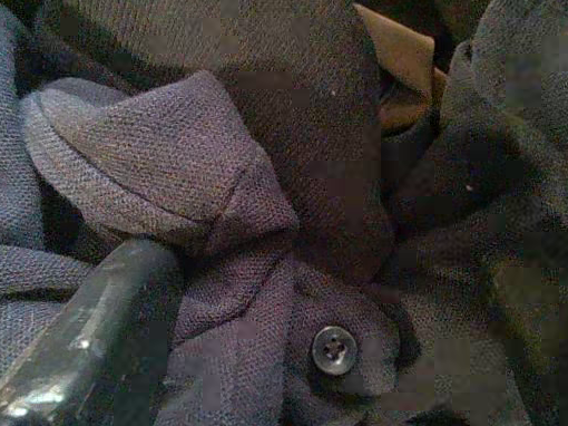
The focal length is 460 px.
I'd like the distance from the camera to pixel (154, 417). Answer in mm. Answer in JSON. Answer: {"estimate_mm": 79}
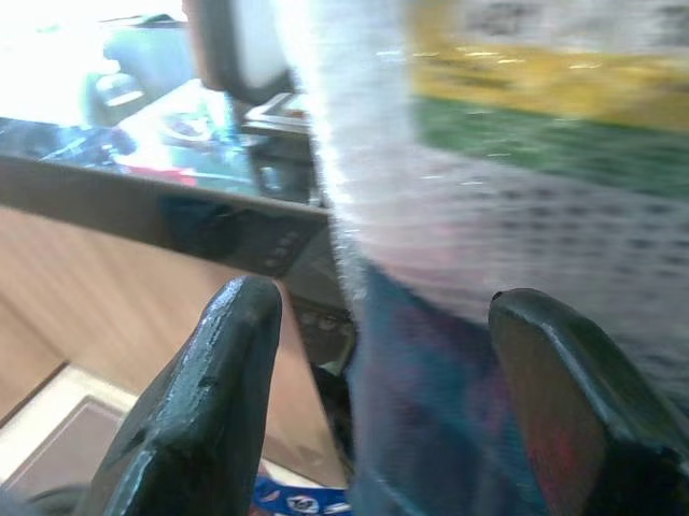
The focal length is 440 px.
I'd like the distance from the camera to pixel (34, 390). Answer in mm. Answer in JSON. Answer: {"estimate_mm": 1022}
